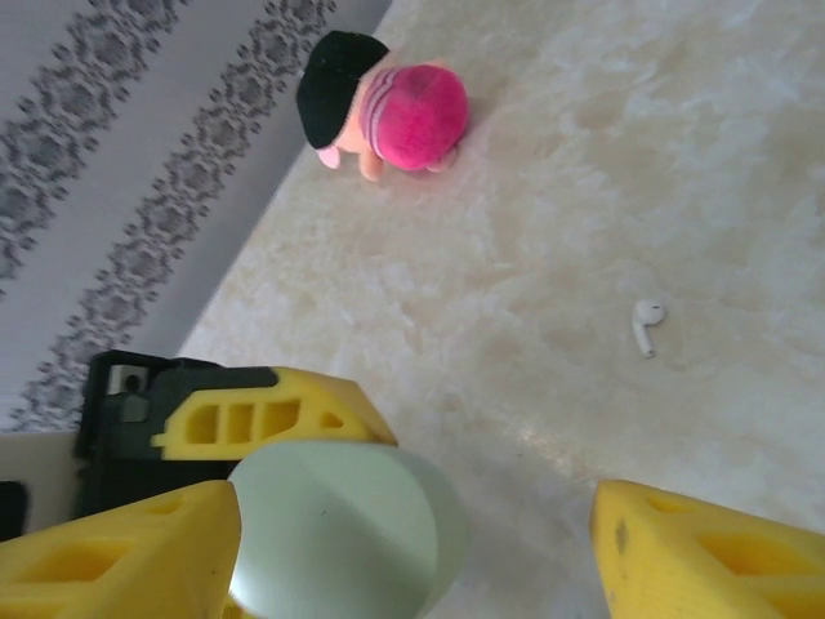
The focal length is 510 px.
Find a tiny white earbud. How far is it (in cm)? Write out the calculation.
Position in the image: (649, 312)
Endpoints: (639, 348), (652, 301)
Size in the image = √((652 - 639)² + (348 - 301)²) = 49 px
Real size ≈ 2.9 cm
Depth = focal length × real size / size in the image = 510 × 2.9 / 49 = 30.2 cm
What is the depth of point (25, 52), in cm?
45.9
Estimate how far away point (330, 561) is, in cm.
10.7
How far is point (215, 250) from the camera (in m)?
0.633
